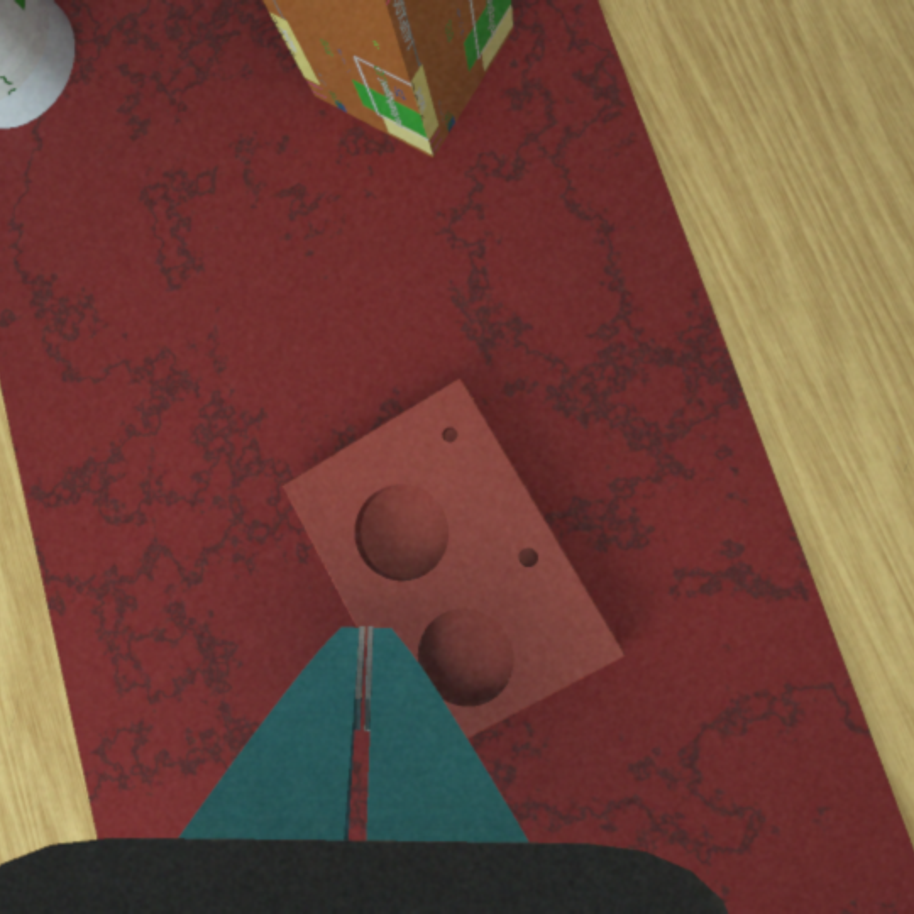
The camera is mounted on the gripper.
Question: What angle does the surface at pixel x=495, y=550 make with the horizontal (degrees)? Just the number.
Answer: 0

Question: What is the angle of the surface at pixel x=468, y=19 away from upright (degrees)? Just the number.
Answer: 0

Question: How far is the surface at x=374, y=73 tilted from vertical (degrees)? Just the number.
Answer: 0

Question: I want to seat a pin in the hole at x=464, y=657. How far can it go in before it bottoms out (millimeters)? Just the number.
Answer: 6

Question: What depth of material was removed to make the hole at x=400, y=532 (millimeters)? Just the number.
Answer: 8

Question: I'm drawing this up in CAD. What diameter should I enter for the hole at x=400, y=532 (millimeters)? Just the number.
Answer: 32

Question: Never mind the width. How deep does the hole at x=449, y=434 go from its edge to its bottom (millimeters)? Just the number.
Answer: 5

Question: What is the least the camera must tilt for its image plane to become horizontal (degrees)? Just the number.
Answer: 8

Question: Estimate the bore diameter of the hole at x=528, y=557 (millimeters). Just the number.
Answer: 6

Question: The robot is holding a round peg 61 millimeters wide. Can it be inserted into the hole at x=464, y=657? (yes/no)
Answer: no

